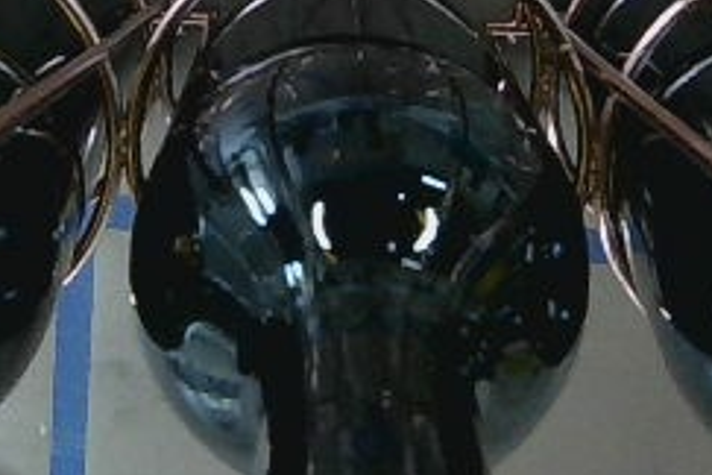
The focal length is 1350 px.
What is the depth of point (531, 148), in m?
0.205
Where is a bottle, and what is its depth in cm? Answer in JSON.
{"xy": [358, 268], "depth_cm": 18.3}
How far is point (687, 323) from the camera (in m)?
0.218
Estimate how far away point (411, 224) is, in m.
0.187
